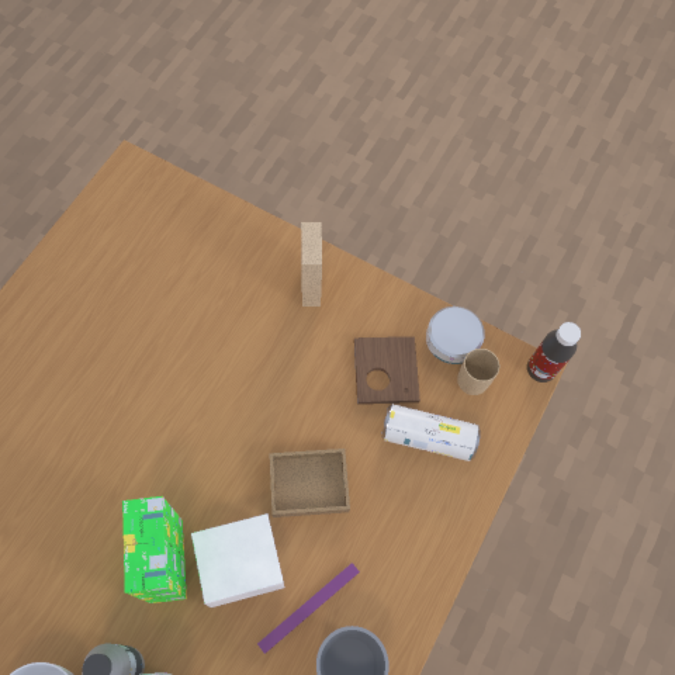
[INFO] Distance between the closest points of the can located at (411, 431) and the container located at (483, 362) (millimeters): 53 mm
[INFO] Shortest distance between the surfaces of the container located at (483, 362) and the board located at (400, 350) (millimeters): 60 mm
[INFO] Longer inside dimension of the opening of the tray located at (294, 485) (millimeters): 98 mm
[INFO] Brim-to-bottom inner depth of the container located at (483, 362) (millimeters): 61 mm
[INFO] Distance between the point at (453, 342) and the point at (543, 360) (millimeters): 132 mm
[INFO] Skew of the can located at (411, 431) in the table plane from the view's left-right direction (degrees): 14 deg
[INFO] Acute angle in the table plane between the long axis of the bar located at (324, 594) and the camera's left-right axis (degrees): 40 deg
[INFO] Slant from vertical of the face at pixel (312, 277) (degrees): 0 deg
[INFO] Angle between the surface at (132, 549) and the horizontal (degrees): 0 deg
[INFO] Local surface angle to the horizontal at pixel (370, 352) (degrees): 0 deg
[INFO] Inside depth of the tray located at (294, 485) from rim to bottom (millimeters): 19 mm
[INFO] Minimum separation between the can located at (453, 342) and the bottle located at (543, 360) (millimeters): 75 mm
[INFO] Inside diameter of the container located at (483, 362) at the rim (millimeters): 48 mm
